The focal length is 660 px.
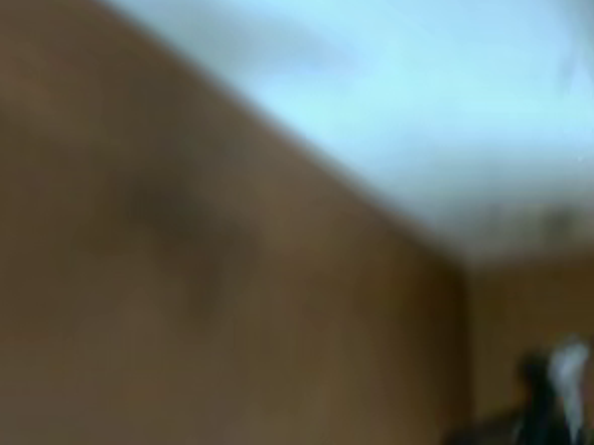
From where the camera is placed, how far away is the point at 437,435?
3.406 ft

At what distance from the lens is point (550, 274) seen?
122.9cm

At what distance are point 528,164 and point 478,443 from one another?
464 millimetres

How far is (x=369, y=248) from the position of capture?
964 millimetres

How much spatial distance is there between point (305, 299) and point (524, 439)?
34.3cm

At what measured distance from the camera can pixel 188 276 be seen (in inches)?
25.12

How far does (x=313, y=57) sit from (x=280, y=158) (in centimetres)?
17.0

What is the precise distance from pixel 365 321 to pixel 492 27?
44.9 cm

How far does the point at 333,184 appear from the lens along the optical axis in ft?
2.977

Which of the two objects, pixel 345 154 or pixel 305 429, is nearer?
pixel 305 429

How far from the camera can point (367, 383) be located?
0.886 metres

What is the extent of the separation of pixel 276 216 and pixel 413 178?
9.79 inches

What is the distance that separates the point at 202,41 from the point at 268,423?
1.323 feet

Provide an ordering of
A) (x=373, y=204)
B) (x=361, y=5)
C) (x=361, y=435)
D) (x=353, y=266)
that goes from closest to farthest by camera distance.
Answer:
1. (x=361, y=5)
2. (x=361, y=435)
3. (x=353, y=266)
4. (x=373, y=204)

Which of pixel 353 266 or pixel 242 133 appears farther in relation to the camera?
pixel 353 266

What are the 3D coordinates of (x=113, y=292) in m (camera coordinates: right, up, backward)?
(-0.155, -0.059, -0.560)

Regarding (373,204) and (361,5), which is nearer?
(361,5)

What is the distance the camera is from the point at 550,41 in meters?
0.633

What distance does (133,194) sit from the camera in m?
0.599

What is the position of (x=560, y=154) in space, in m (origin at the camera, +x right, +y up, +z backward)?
(0.345, 0.090, -0.845)

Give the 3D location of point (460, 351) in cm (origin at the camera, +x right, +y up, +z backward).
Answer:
(29.3, -23.0, -118.5)

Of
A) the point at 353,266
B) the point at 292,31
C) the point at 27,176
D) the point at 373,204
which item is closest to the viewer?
the point at 27,176

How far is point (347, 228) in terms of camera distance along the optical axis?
3.010ft
